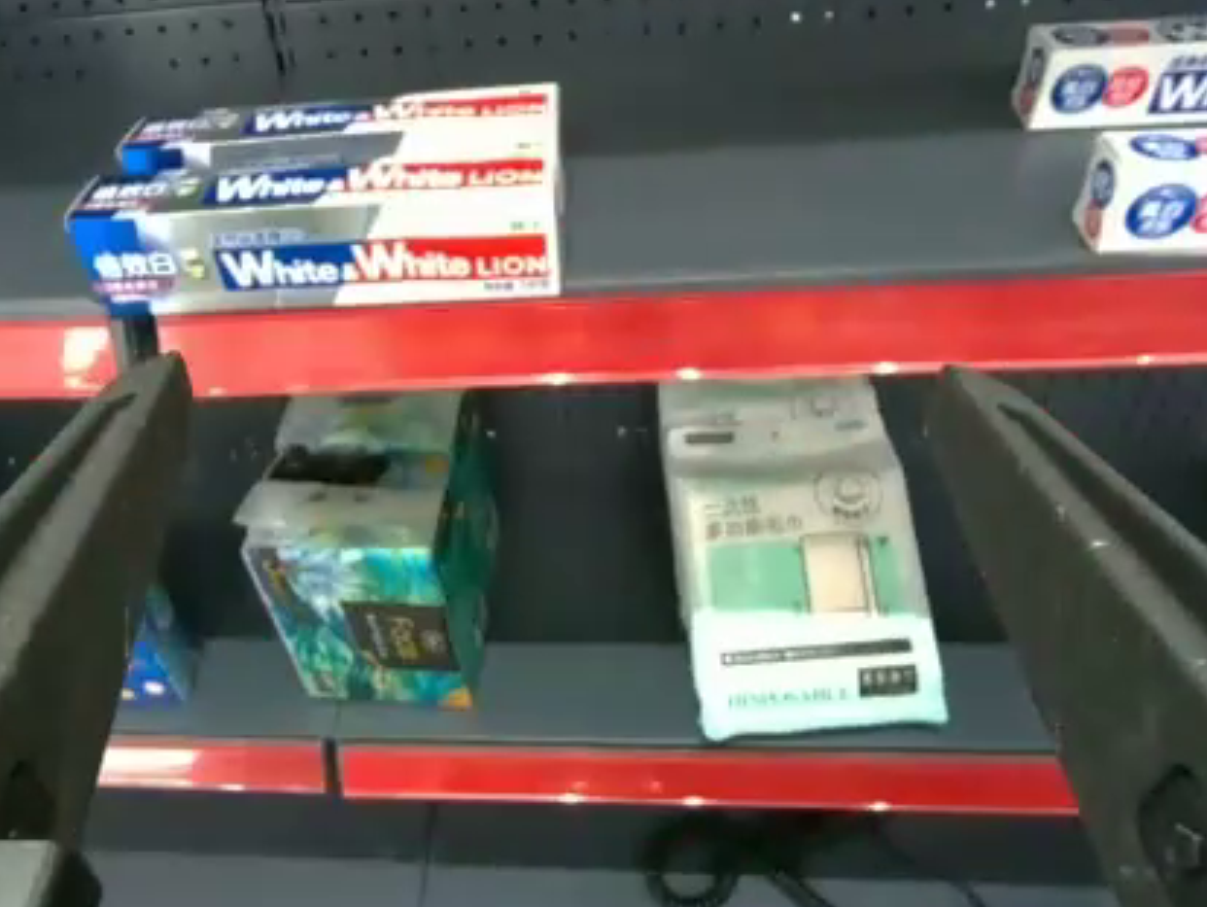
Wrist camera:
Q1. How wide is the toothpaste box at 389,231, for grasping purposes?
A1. 61 millimetres

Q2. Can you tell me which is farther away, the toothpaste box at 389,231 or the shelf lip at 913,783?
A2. The shelf lip is more distant.

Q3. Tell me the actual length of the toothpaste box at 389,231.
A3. I'd say 218 millimetres.

